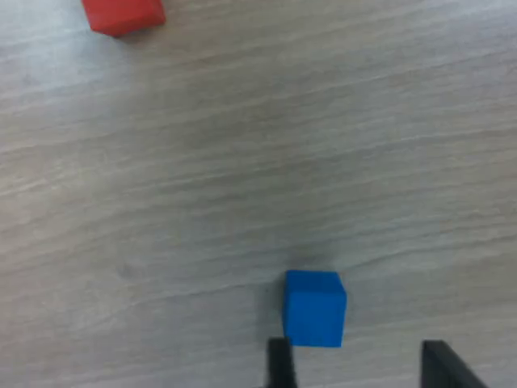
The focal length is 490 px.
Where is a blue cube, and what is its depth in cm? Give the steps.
Position in the image: (315, 297)
Endpoints: (312, 346), (316, 272)
Apparent span = sqrt((316 - 312)^2 + (346 - 272)^2) = 74 px
Real span: about 3.4 cm
Depth = focal length * real span / apparent span = 490 * 3.4 / 74 = 22.5 cm
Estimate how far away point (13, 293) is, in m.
0.239
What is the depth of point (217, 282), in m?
0.239
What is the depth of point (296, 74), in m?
0.218
